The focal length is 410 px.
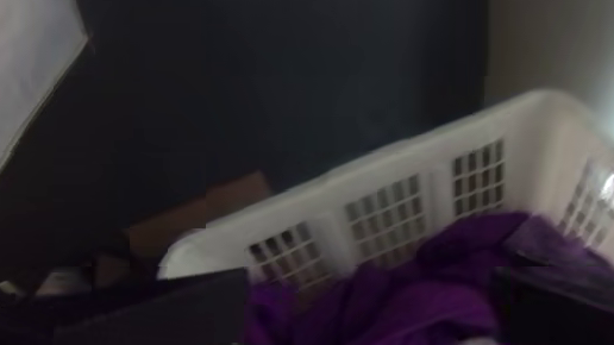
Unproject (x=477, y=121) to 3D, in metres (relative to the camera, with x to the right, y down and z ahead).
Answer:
(0.206, -0.063, 0.467)

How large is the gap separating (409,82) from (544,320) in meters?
1.111

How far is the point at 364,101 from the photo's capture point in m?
1.129

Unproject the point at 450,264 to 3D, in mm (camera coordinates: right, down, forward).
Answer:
(200, 131, 543)

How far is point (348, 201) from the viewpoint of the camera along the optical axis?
1.596ft

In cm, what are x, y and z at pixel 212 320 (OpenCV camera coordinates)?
(-2.3, 3.4, 8.9)

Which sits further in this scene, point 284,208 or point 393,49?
point 393,49

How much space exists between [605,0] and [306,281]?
0.725m

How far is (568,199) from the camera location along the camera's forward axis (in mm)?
483

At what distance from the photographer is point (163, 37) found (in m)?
0.888

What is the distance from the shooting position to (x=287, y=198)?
47.1 cm

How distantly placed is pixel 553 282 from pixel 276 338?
427 mm

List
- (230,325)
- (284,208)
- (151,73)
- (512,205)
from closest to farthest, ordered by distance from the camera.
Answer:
(230,325)
(284,208)
(512,205)
(151,73)

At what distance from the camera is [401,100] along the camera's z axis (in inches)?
45.26

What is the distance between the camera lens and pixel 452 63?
3.595 feet

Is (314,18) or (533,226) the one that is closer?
(533,226)

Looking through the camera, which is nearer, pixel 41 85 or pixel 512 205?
pixel 41 85

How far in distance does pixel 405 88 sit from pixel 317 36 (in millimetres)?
313

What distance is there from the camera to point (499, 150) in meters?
0.501

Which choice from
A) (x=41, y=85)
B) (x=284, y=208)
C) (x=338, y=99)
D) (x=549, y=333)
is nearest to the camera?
(x=549, y=333)

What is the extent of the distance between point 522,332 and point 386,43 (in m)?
1.023

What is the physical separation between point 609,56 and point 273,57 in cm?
76.3

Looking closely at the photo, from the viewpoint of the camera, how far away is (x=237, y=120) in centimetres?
108.3
